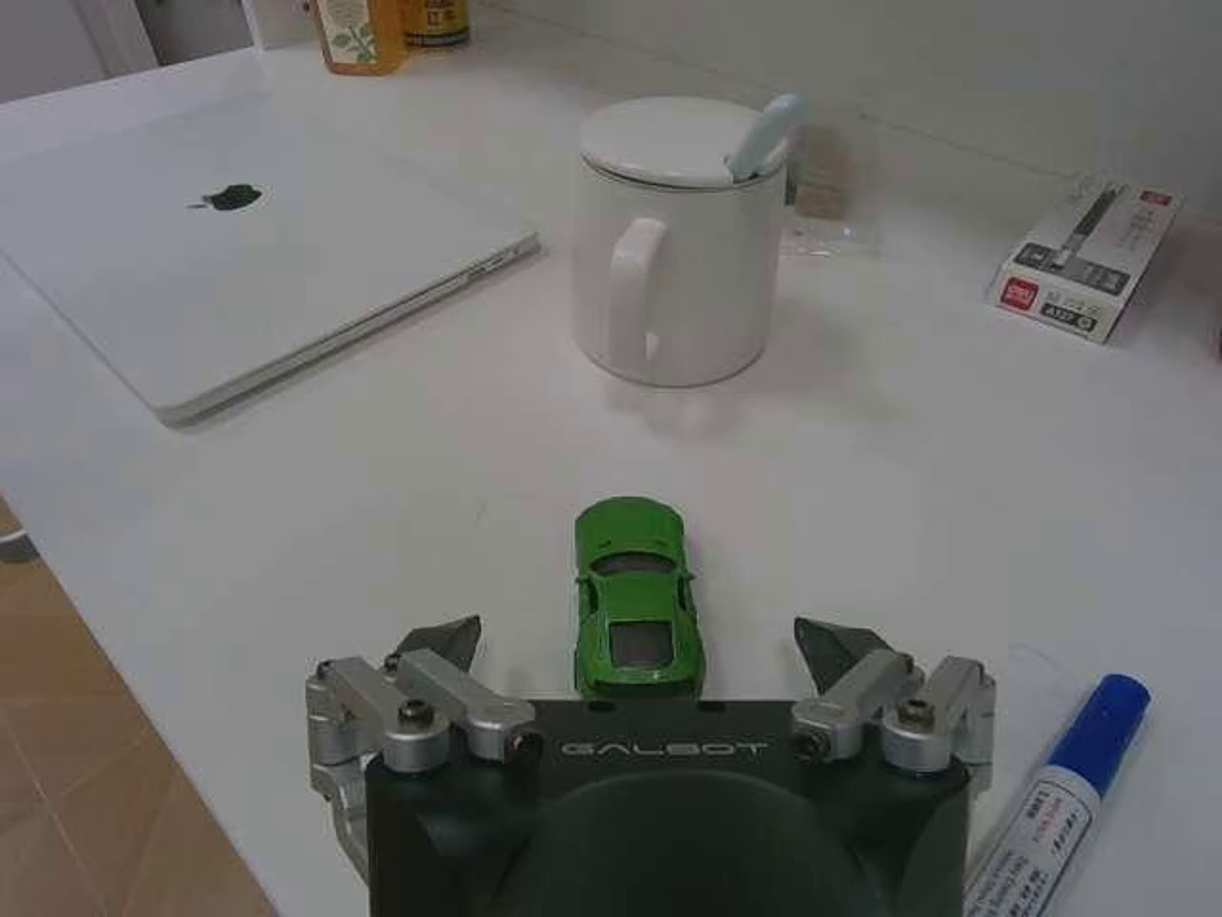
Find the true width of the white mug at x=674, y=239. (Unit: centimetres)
about 8.6 cm
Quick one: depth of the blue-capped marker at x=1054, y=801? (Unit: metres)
about 0.195 m
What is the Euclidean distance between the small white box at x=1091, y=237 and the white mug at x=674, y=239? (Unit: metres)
about 0.253 m
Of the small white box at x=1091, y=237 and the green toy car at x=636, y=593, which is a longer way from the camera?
the small white box
